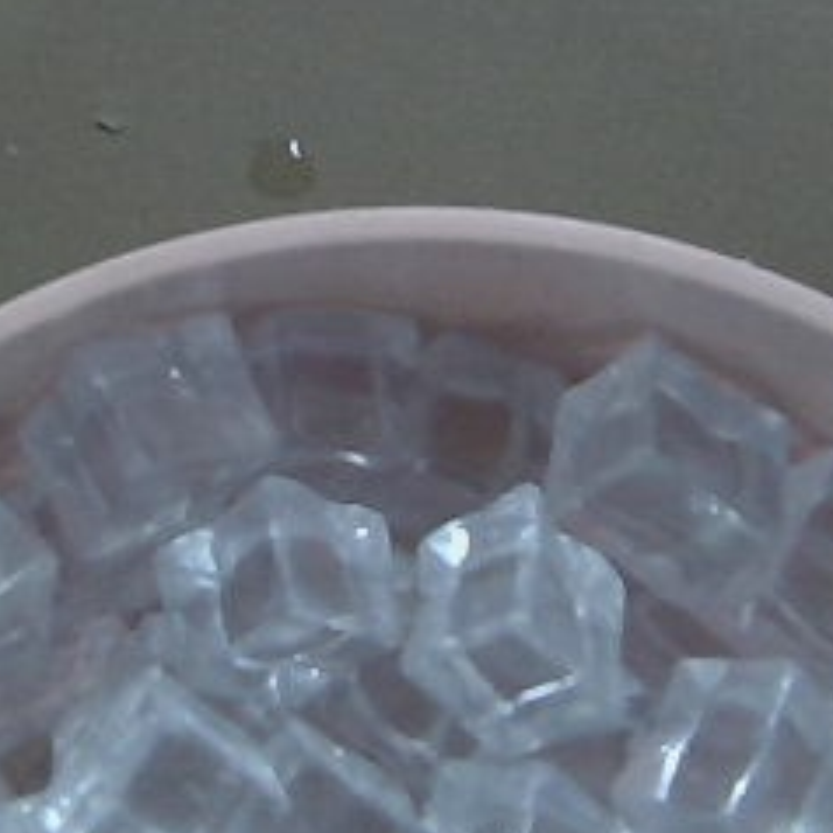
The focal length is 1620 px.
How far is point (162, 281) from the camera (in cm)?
17.4
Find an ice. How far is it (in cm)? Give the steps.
Position in the image: (516, 638)
Edge pixels: (431, 534), (608, 727)
Span in pixels = √((608 - 431)² + (727 - 534)²) = 262 px
Actual span ≈ 3.2 cm
Depth = focal length × actual span / span in pixels = 1620 × 3.2 / 262 = 19.8 cm
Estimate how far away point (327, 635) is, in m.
0.210
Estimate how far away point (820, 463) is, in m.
0.197
